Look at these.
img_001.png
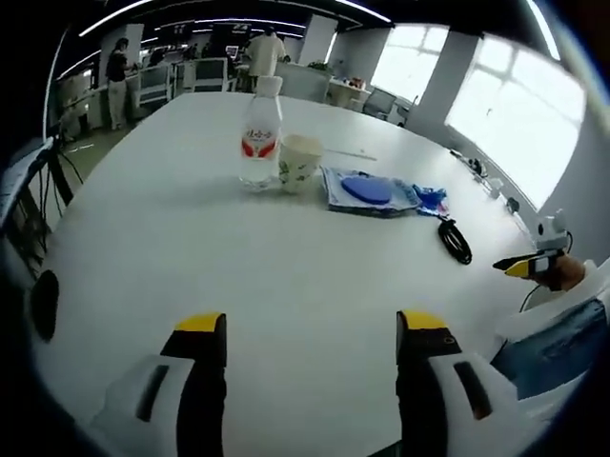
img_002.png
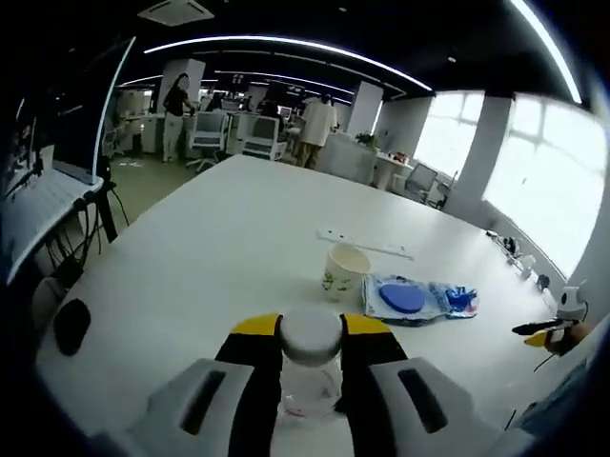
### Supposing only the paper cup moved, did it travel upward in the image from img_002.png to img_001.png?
yes

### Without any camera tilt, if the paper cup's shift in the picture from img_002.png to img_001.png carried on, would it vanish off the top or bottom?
top

